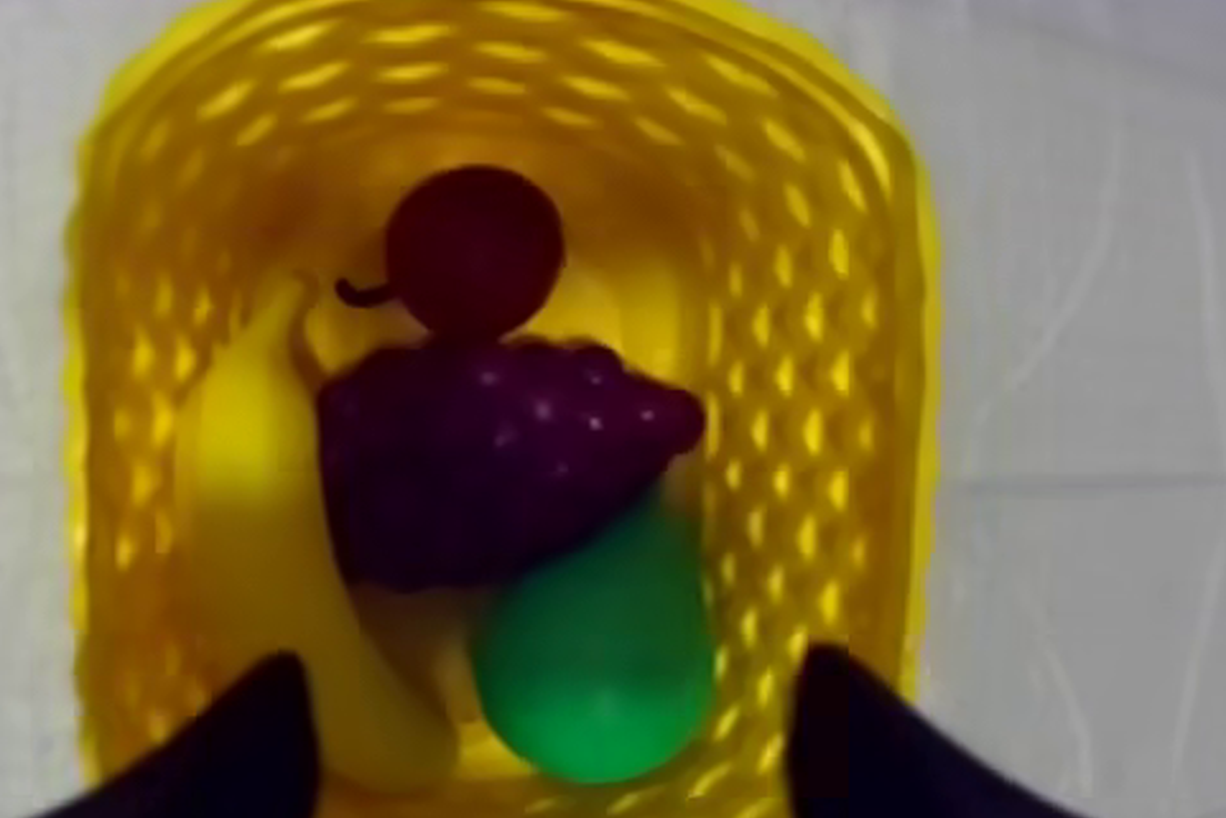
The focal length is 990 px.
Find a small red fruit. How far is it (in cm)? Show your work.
Position in the image: (472, 240)
Endpoints: (420, 323), (525, 179)
Size in pixels = sqrt((525 - 420)^2 + (323 - 179)^2) = 178 px
Actual size ≈ 4.5 cm
Distance = focal length * actual size / size in pixels = 990 * 4.5 / 178 = 25.0 cm
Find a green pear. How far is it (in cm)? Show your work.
Position in the image: (600, 651)
Endpoints: (496, 735), (704, 598)
Size in pixels = sqrt((704 - 496)^2 + (735 - 598)^2) = 249 px
Actual size ≈ 6.3 cm
Distance = focal length * actual size / size in pixels = 990 * 6.3 / 249 = 25.0 cm
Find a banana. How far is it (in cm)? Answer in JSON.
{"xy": [274, 554], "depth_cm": 21.1}
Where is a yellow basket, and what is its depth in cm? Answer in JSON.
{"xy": [839, 365], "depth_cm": 23.6}
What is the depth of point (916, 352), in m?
0.205
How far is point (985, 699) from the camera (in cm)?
33.1
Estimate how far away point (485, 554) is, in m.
0.241
